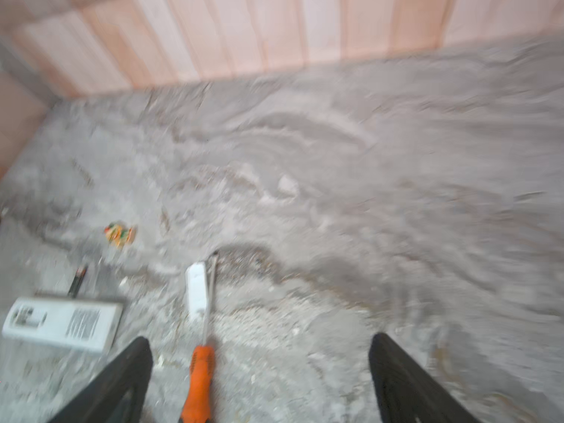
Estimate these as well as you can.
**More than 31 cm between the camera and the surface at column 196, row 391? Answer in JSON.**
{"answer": false}

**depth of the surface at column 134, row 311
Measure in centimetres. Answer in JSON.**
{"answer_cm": 30.0}

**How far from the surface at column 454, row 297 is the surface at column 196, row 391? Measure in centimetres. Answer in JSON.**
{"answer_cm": 24.9}

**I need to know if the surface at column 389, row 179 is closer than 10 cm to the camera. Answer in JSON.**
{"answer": false}

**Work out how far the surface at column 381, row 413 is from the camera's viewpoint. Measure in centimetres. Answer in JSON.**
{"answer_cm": 9.2}

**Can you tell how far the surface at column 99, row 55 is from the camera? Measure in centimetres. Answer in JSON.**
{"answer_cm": 51.4}

